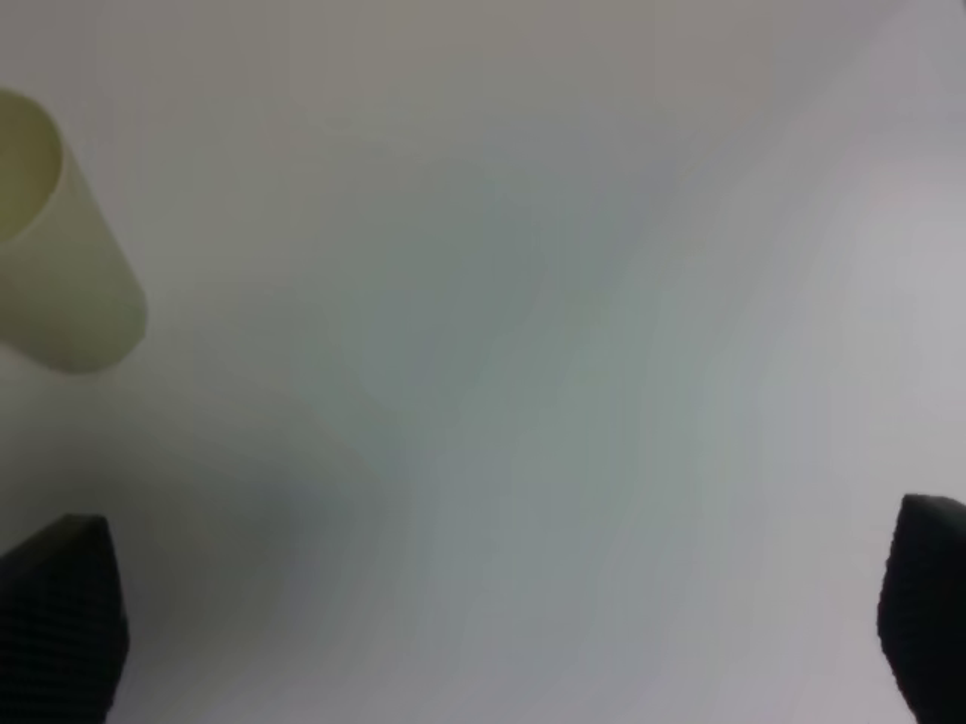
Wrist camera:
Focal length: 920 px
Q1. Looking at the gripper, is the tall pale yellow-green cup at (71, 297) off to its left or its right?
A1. left

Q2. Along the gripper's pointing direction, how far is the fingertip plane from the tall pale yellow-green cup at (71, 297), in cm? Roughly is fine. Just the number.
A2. 21

